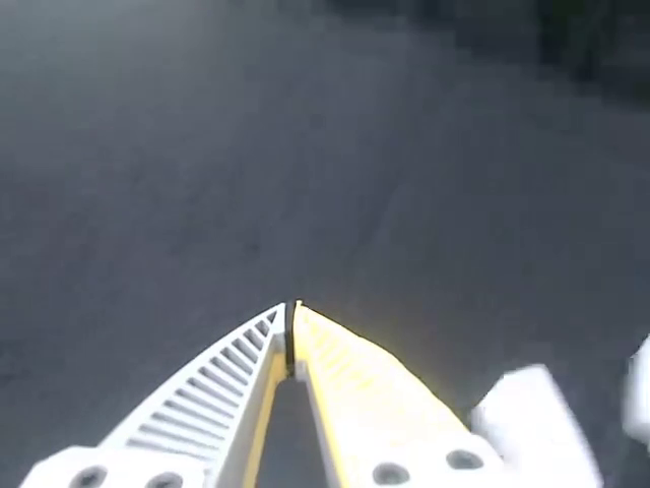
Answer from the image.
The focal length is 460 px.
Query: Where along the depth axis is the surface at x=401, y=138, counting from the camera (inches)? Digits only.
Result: 13.3
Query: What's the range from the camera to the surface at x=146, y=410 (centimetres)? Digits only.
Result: 8.6
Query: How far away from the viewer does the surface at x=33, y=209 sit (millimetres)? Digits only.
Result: 260
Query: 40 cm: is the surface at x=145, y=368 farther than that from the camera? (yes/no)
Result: No.
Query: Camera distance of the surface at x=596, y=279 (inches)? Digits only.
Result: 10.9
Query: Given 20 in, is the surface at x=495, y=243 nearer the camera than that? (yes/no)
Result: Yes.
